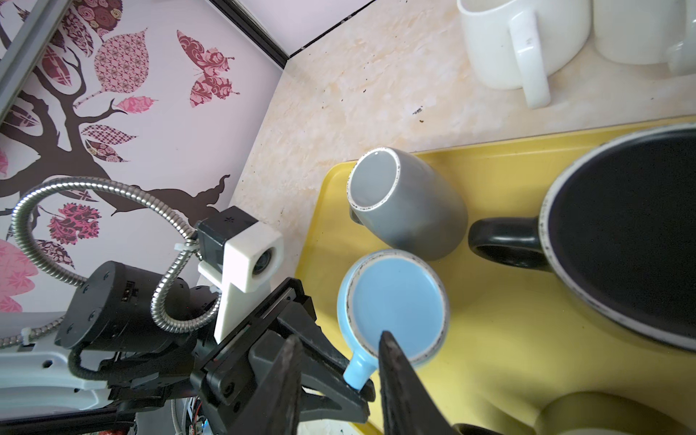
Q: On screen, relative to the black mug at (610, 234), is the yellow tray at (527, 349) up or down?
A: down
Q: in this photo, which way does the yellow tray at (527, 349) have to slide to end up at the light blue mug at (392, 296): right or left?
A: left
Q: In the photo, does the black mug at (610, 234) lie right or left of the light blue mug at (392, 296)?
A: right
Q: does moving the black mug at (610, 234) to the grey mug at (404, 203) mean bringing it closer to the camera or farther from the camera?
A: farther
Q: Which horizontal direction in the frame leads the grey mug at (404, 203) to the yellow tray at (527, 349)?
A: right
Q: To reach the light blue mug at (392, 296), which vertical direction in the picture must the grey mug at (404, 203) travel?
A: down
Q: To end up at the yellow tray at (527, 349), does the black mug at (610, 234) have to move farther from the camera or closer to it?
A: farther
